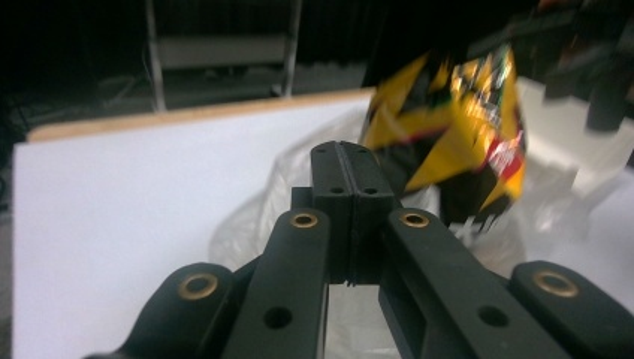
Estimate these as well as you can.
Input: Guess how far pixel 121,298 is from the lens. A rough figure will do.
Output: 232 mm.
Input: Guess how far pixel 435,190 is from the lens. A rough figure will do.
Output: 180 mm.
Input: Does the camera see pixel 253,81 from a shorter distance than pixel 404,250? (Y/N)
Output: N.
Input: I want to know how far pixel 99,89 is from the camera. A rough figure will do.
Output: 1794 mm.
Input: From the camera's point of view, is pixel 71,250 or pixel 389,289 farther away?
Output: Pixel 71,250.
